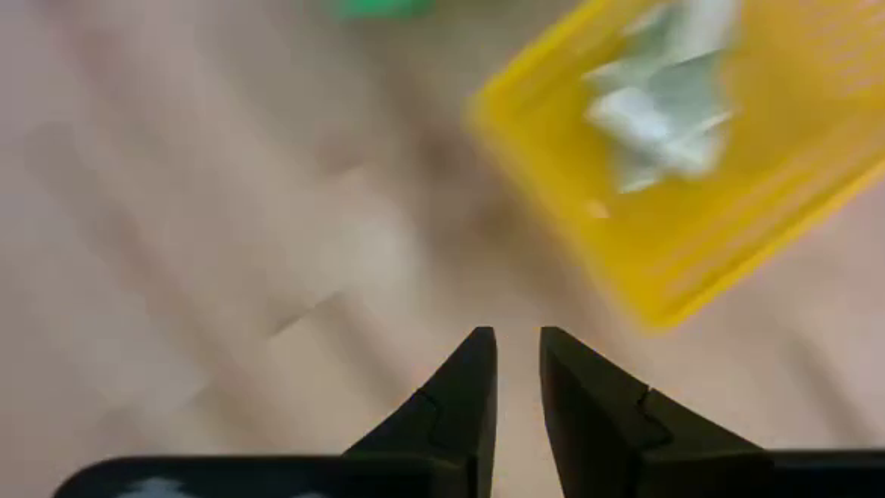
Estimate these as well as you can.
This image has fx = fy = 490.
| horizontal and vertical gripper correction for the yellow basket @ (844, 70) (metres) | right by 0.146, then up by 0.064 |
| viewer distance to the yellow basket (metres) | 0.211 |
